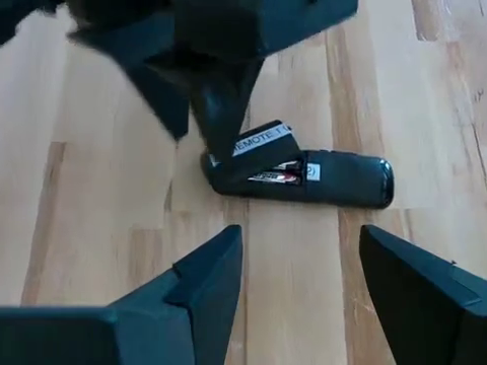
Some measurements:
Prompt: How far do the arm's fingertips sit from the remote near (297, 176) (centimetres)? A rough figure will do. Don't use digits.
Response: thirteen centimetres

